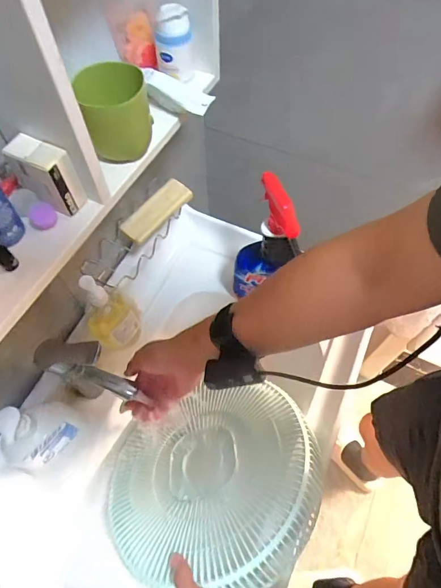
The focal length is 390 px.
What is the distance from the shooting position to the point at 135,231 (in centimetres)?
67.7

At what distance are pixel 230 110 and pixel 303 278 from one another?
607mm

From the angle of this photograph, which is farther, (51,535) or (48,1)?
(51,535)

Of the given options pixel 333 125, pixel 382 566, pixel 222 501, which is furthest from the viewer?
pixel 382 566

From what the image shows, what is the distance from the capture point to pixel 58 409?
0.605 meters

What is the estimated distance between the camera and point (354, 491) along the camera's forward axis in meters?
1.327

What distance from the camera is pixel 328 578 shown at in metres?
1.202

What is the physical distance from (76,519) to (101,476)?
7.9 centimetres

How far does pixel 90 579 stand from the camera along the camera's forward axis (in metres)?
0.638

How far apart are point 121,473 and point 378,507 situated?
3.368ft

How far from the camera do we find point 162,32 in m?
0.484

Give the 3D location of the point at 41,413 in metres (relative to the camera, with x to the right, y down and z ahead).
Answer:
(-0.266, 0.177, 0.579)

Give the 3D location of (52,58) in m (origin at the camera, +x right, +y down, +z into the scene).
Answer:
(-0.125, -0.176, 0.291)

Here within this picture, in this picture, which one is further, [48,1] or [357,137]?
[357,137]

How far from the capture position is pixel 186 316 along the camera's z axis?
787 millimetres

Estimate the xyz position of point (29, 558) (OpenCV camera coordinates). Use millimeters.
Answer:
(-303, 420, 620)

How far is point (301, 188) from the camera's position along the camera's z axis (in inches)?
33.87

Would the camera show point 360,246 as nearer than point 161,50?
Yes

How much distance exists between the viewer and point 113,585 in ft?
2.106

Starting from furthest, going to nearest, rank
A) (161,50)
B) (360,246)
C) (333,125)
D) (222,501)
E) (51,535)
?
(333,125) → (51,535) → (222,501) → (161,50) → (360,246)

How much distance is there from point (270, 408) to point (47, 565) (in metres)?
0.436

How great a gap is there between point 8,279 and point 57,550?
507 mm

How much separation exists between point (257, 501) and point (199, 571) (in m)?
0.111
